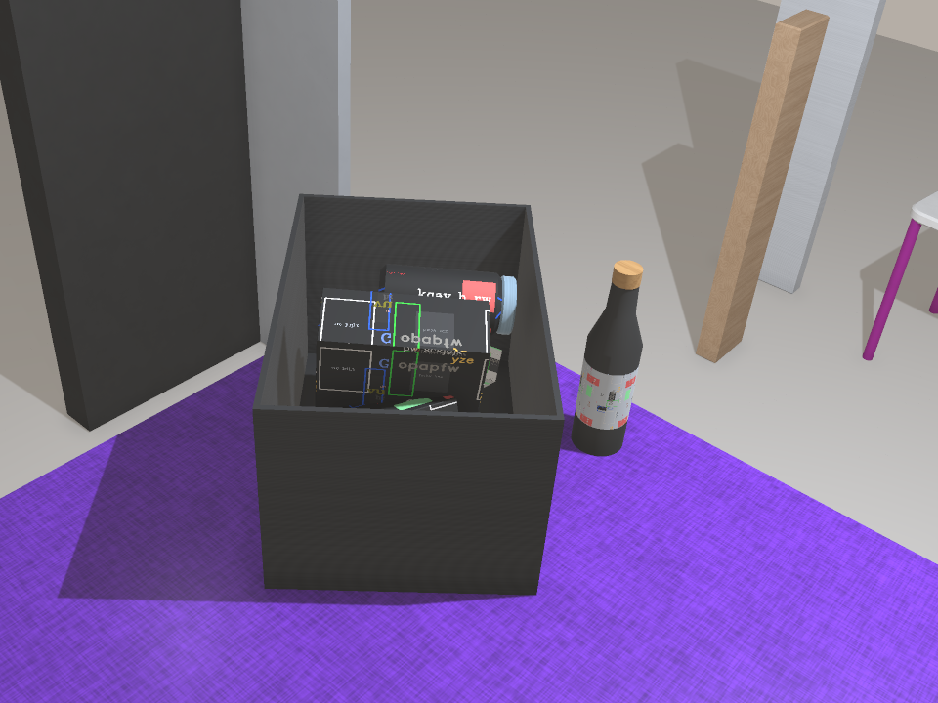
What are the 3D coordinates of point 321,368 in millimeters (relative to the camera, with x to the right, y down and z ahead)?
(-138, 16, 984)

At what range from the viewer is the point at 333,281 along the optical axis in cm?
123.6

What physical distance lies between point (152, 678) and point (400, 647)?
216mm

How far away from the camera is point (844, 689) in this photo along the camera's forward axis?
0.95 meters

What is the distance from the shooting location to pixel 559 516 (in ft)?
3.61

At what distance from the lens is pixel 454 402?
1.01m

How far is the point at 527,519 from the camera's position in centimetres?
95.2

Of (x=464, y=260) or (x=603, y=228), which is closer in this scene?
(x=464, y=260)

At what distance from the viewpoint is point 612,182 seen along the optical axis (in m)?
3.64

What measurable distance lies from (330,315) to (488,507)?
22.9cm

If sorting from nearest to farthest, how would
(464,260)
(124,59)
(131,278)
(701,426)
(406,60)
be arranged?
1. (464,260)
2. (124,59)
3. (131,278)
4. (701,426)
5. (406,60)

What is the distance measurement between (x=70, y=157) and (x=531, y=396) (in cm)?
137.5

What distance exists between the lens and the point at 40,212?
2103 millimetres

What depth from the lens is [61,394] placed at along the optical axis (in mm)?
2517

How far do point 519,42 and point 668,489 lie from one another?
3884 mm

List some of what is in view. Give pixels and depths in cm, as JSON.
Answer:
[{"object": "bottle", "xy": [610, 367], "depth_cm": 111.0}]

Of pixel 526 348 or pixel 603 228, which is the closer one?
pixel 526 348

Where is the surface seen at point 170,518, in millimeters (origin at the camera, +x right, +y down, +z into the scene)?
(-301, 169, 1060)
